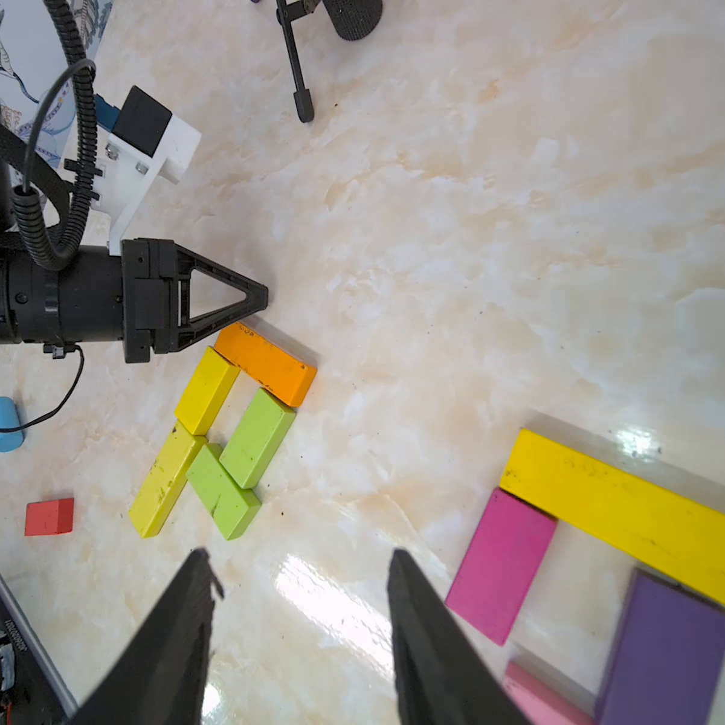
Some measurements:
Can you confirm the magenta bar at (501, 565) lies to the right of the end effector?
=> Yep.
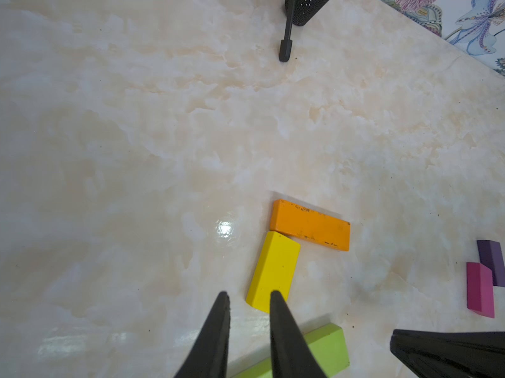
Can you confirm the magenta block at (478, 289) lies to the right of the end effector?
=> Yep.
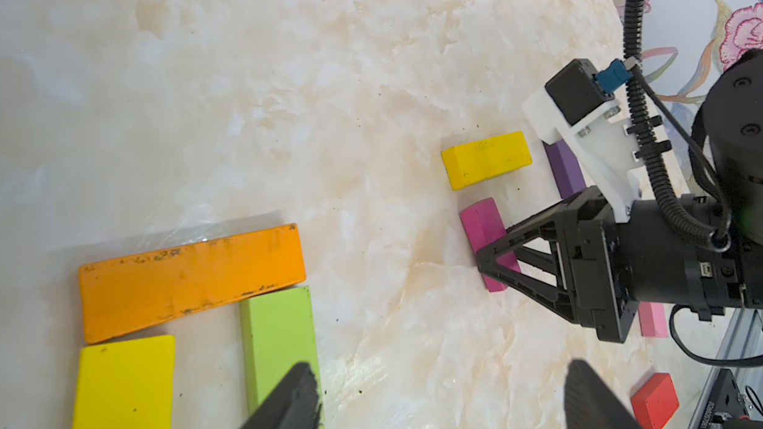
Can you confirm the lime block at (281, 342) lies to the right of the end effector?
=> Nope.
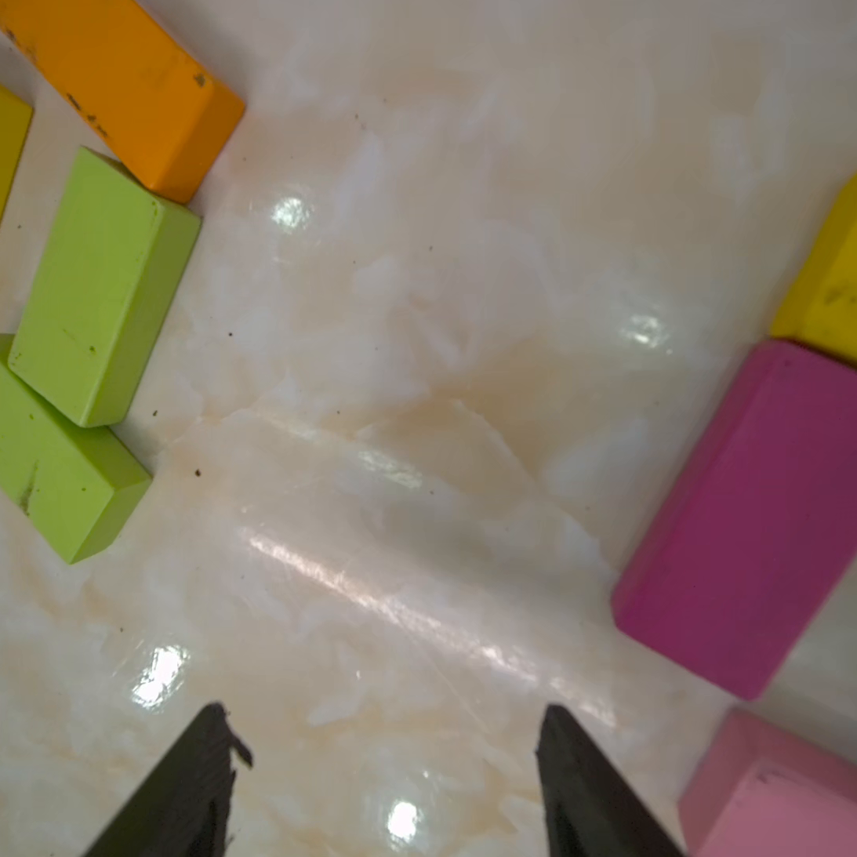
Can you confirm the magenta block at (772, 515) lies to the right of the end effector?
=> Yep.
